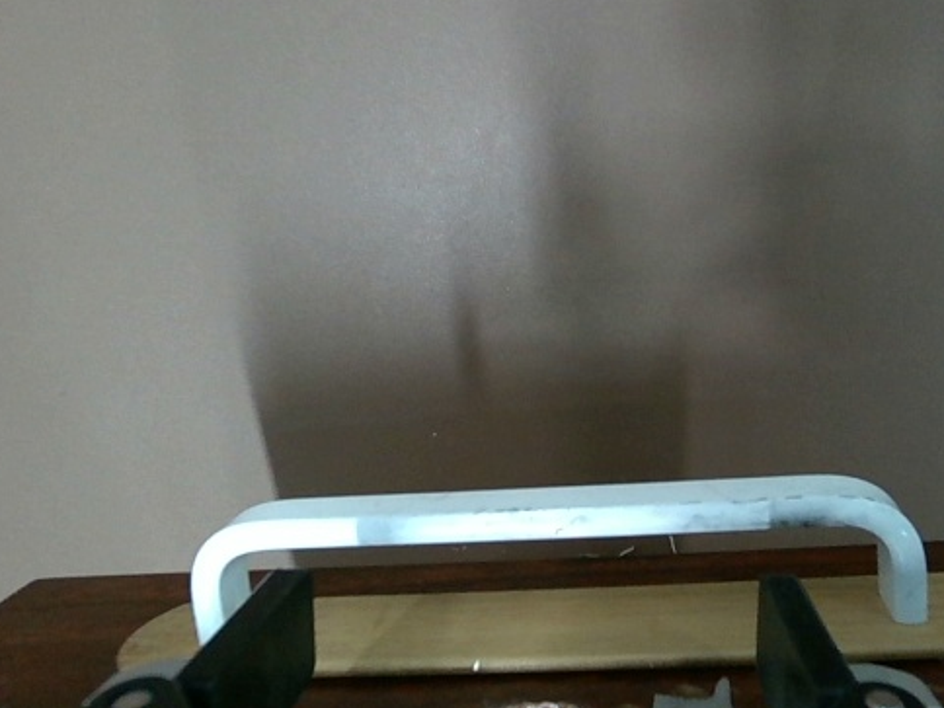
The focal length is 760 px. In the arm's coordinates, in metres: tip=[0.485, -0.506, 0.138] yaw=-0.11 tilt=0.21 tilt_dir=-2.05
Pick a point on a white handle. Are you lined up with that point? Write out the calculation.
White handle: pixel (558, 515)
Spot straight below the gripper: (587, 359)
Gap right in the picture ~ 0.004 m
Gap up in the picture ~ 0.015 m (as if seen from straight overhead; perspective puts the point's pixel below the landing spot)
Picture right, in the arm's axes = (cos(yaw), sin(yaw)) = (cos(-0.11), sin(-0.11)) = (0.994, -0.110)
Picture up, in the arm's axes = (-sin(yaw), cos(yaw)) = (0.110, 0.994)
Move = gap right * picture right + gap up * picture up = 0.004 * (0.994, -0.110) + 0.015 * (0.110, 0.994) = (0.006, 0.014) m
Goal = tip + move = (0.485, -0.506) + (0.006, 0.014) = (0.491, -0.492) m
Length of the move = sqrt(0.006**2 + 0.014**2) = 0.015 m
Lined up (within 0.02 m)? 0.015 < 0.02, so yes
